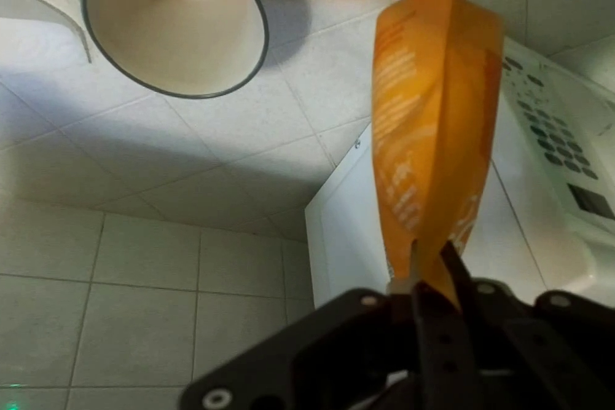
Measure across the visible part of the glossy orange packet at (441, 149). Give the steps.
Actual size ≈ 3.9 cm
Opposite edges: (372, 146), (491, 152)
Size in pixels = √((491 - 372)² + (152 - 146)²) = 119 px
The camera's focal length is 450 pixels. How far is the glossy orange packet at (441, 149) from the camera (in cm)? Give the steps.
Distance = focal length × actual size / size in pixels = 450 × 3.9 / 119 = 14.7 cm
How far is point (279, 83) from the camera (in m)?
0.411
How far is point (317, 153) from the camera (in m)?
0.493
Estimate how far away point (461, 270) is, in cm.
14.1
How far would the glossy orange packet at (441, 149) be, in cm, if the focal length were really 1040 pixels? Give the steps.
Distance = focal length × actual size / size in pixels = 1040 × 3.9 / 119 = 34.1 cm
